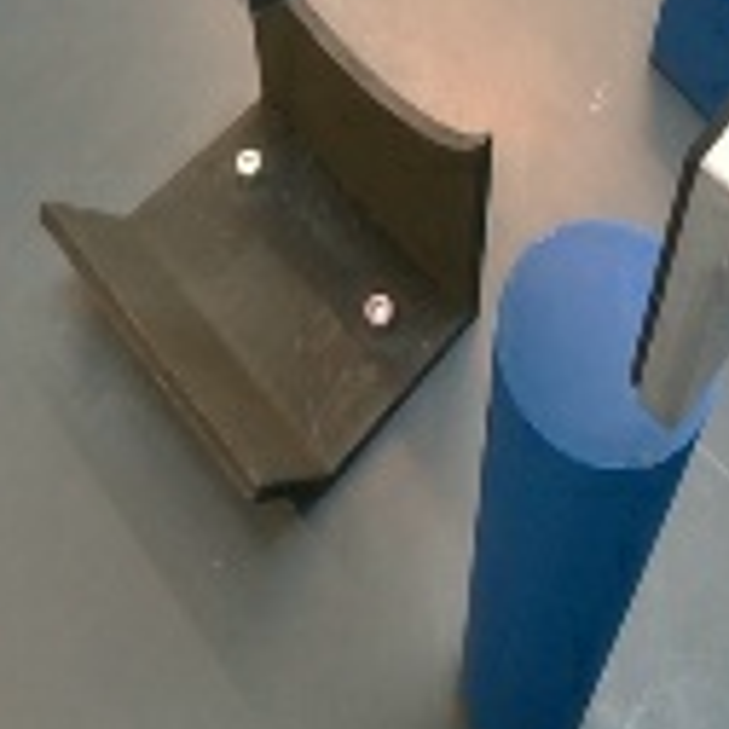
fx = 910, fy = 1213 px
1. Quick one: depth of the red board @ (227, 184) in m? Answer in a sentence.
I can't see the red board here.
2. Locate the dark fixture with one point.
(274, 297)
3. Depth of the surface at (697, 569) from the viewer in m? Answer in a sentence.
Along the camera's viewing axis, the surface at (697, 569) is 0.297 m out.
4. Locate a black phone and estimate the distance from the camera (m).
I can't tell, because I don't see any black phone.
